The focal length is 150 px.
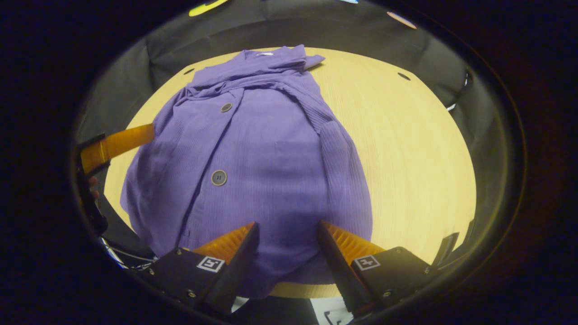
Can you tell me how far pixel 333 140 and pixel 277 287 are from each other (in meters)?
0.186

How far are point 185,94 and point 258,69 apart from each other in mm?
166

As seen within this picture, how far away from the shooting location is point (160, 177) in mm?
151

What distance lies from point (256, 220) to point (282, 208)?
1.11 inches

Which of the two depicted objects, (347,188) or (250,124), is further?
(250,124)

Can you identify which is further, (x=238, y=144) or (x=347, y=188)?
(x=238, y=144)

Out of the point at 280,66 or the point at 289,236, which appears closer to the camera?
the point at 289,236

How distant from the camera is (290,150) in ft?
0.511

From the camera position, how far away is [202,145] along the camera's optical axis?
6.51 inches

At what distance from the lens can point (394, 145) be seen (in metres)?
0.162

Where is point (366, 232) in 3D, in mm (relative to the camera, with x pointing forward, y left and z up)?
(117, -77, -60)

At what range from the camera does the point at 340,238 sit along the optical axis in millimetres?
100

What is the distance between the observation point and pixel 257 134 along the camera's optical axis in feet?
0.554

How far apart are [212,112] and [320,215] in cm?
22.2

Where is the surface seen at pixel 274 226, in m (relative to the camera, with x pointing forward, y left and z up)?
(0.129, 0.010, -0.051)

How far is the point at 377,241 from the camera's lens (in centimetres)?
12.1

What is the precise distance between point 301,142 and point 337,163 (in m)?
0.047

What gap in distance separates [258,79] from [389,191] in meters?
0.274

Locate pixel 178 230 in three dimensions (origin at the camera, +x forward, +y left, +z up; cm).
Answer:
(12.6, 12.2, -7.0)

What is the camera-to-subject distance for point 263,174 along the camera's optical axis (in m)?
0.148

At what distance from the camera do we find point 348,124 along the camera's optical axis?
17.9 cm
